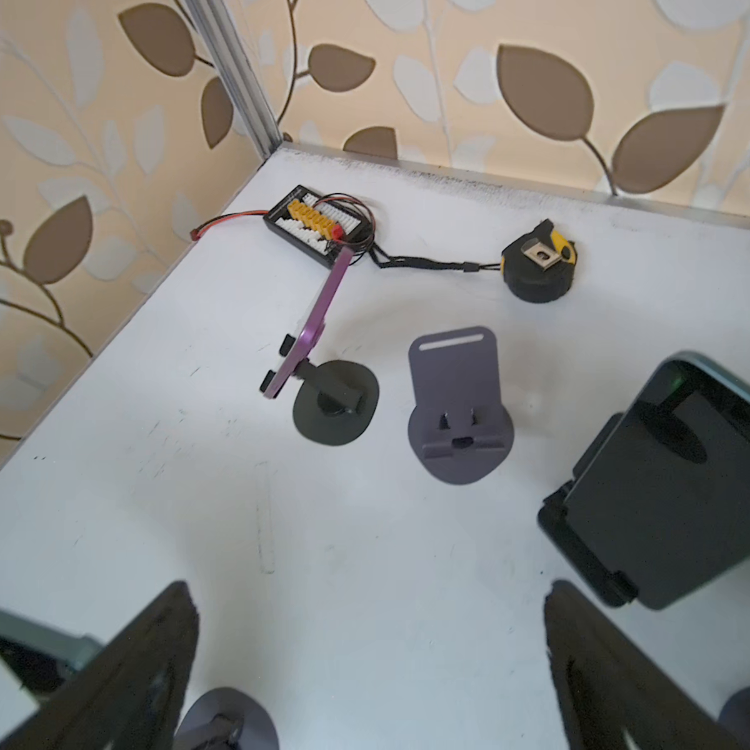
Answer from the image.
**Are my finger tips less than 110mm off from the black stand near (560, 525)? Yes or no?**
no

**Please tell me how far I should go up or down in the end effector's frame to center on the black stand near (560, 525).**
down: 139mm

